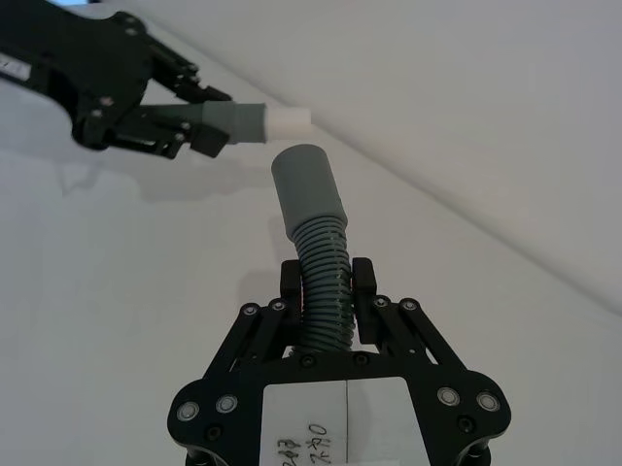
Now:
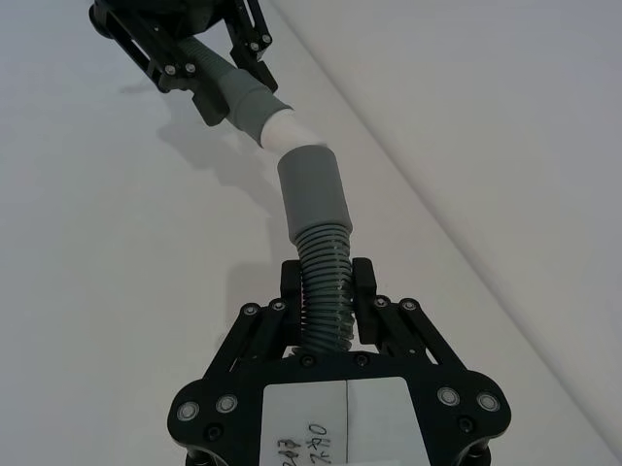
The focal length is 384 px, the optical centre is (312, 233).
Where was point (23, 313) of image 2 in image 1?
out of view
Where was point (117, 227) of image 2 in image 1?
[30, 313]
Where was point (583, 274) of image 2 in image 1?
[525, 172]
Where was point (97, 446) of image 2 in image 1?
out of view
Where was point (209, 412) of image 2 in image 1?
on the gripper
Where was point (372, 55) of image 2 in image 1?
[247, 33]
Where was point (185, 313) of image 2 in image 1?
[138, 374]
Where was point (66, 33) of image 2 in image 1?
out of view
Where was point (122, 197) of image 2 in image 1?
[26, 277]
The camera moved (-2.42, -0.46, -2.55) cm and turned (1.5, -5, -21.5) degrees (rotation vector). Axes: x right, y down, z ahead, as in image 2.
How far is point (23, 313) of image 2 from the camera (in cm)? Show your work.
Match in image 1: out of view, so can't triangulate
Estimated depth ≈ 24.8 cm
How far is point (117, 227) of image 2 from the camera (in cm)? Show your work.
Match in image 1: (30, 313)
Lens distortion: small
Corrected for the turn = (30, 313) rotated by (-1.5, 5, 21.5) degrees = (67, 221)
Shift in x = 67 − 117 = -50 px
Pixels from centre = 67 − 312 = -245 px
Depth = (focal length × move right − pixels from centre × move ahead) ÷ shift = (384 × (-2.42) − (-245) × (-2.55)) ÷ (-50) = (-929.28 − 624.75) ÷ (-50) = -1554.03 ÷ (-50) = 31.1 cm
